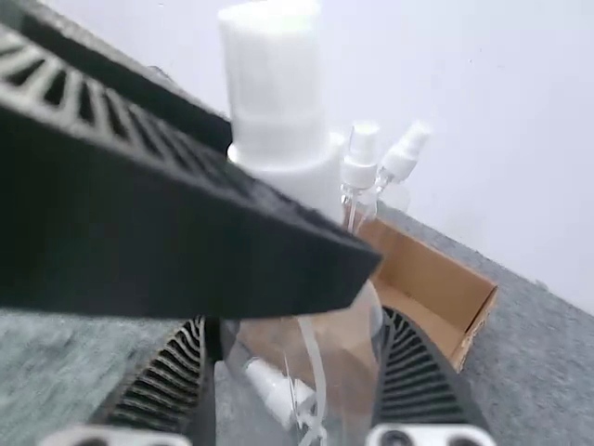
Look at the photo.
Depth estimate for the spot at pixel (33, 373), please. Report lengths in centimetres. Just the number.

22.7

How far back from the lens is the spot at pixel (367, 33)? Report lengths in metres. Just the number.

0.460

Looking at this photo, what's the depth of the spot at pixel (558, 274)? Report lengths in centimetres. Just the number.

42.6

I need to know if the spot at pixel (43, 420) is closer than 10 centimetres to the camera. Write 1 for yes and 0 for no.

0

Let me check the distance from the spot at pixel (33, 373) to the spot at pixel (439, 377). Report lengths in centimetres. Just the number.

22.8

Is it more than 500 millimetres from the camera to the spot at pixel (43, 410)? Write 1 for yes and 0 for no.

0

